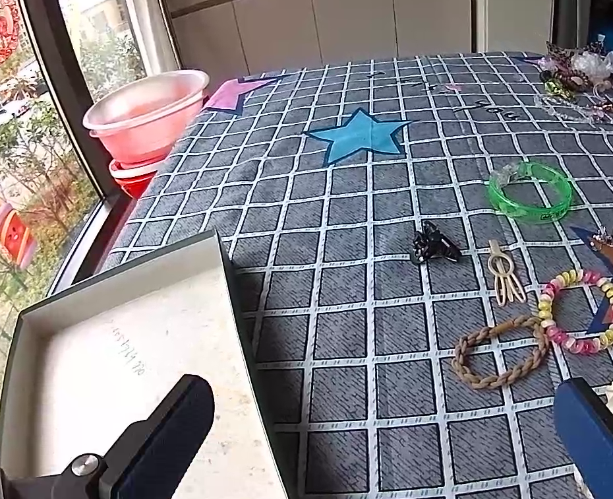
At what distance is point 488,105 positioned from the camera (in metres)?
0.456

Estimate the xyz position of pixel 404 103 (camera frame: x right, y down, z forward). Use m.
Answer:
(0.122, -0.190, 0.494)

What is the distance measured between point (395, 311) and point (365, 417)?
7.8 centimetres

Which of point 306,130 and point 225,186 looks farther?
point 306,130

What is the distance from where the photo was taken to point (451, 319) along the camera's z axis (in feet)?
0.817

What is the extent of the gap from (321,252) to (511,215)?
16.1 centimetres

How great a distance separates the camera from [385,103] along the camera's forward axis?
0.506 m

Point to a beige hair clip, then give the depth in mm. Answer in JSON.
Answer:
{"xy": [504, 273], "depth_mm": 261}

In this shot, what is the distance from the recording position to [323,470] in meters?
0.198

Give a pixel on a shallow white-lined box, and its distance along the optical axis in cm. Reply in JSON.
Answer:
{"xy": [103, 394], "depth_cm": 25.9}

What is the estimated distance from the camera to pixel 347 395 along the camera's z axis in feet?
0.751

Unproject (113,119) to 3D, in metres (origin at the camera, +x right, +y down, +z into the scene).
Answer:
(-0.635, -0.408, 1.157)

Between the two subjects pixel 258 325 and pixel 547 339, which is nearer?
pixel 547 339

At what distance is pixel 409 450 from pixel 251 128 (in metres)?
0.446

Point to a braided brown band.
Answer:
[499, 350]

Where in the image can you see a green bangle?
(532, 192)

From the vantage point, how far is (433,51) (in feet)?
4.517

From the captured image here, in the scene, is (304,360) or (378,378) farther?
(304,360)

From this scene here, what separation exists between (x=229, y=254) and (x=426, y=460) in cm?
22.8

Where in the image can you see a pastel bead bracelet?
(582, 311)

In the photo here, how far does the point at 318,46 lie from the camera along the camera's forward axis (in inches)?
55.56

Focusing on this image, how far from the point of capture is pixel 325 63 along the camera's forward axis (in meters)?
1.462
